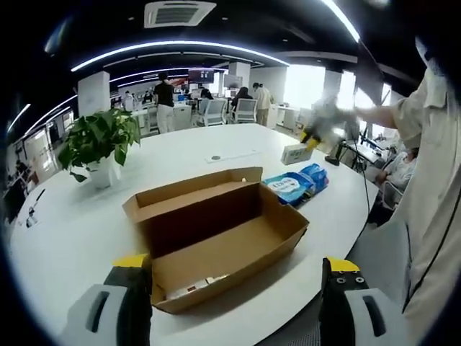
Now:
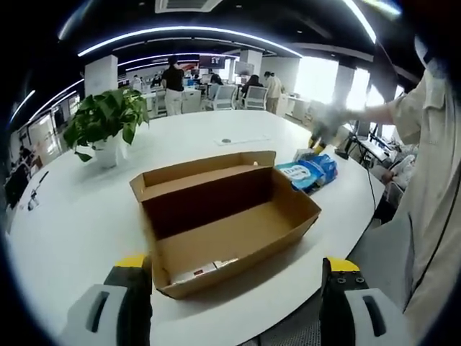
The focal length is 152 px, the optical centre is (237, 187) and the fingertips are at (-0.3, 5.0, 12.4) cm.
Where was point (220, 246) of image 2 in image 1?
[212, 263]
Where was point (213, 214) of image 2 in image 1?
[205, 231]
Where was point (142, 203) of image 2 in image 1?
[136, 225]
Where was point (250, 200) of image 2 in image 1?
[240, 216]
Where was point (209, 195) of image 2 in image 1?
[199, 215]
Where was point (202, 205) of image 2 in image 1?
[193, 224]
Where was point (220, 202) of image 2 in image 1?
[211, 221]
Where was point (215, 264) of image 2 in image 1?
[207, 281]
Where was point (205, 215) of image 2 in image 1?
[197, 233]
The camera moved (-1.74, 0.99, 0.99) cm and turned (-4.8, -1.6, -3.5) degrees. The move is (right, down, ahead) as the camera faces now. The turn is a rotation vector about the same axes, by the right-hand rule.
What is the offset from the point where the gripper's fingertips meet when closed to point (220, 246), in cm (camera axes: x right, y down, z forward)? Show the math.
Match in image 1: (212, 263)
Lens distortion: small
Without the rotation = (212, 263) rotated by (4.8, 1.6, 3.5) degrees = (213, 246)
Shift in x = 213 - 220 = -7 px, too small to triangulate
Depth by eye: about 27.3 cm
Right of the camera: about -3.3 cm
Down from the camera: about 11.2 cm
Offset = (right, down, depth) - fingertips = (-3.3, 11.2, 27.3) - (-0.3, 5.0, 12.4) = (-3.0, 6.2, 14.9) cm
If I closed now, would that point be between the fingertips? no
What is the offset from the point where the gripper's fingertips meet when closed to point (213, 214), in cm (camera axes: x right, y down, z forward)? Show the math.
Match in image 1: (205, 231)
Lens distortion: small
Without the rotation = (205, 231) rotated by (4.8, 1.6, 3.5) degrees = (208, 215)
Shift in x = 208 - 213 = -5 px, too small to triangulate
Depth by eye: about 32.5 cm
Right of the camera = (x - centre x) * depth / focal length = (213 - 237) * 32.5 / 152 = -5.1 cm
Down from the camera = (y - centre y) * depth / focal length = (214 - 187) * 32.5 / 152 = 5.8 cm
Offset = (right, down, depth) - fingertips = (-5.1, 5.8, 32.5) - (-0.3, 5.0, 12.4) = (-4.8, 0.8, 20.1) cm
If I closed now, would that point be between the fingertips? no
